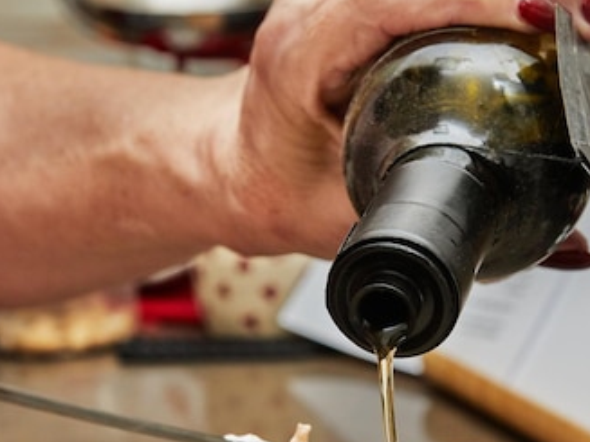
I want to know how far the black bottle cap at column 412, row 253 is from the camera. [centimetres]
Approximately 56.3 cm
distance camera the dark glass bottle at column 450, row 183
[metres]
Approximately 0.597 m
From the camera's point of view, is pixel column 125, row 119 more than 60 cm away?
Yep
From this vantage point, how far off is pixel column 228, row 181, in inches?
Approximately 31.9 in
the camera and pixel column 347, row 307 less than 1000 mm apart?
Yep
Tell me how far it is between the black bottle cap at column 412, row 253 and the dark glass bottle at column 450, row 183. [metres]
Approximately 0.041 m
